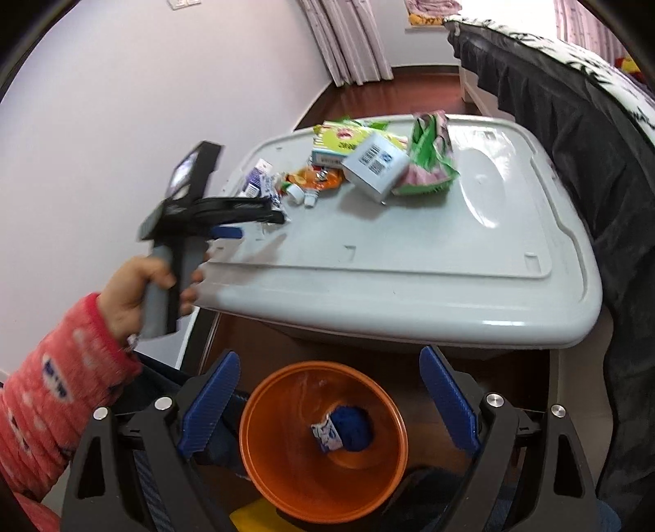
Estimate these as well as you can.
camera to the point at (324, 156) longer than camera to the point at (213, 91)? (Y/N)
N
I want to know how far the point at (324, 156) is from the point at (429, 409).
roughly 0.529 meters
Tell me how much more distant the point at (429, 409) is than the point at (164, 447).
About 0.421 meters.
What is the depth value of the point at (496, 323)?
I'd estimate 0.201 meters.
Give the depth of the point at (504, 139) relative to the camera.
It's 0.315 meters away.
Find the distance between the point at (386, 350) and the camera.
Around 0.551 meters.
